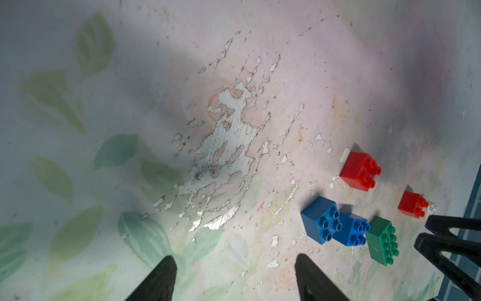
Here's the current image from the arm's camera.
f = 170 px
Query: Quick check: width of the blue brick near (319, 215)?
(A) 2.0 centimeters (B) 4.1 centimeters
Result: B
Query: Checking: how far is the blue brick near (319, 215) from my camera right now?
(A) 16.5 centimeters (B) 10.6 centimeters
Result: A
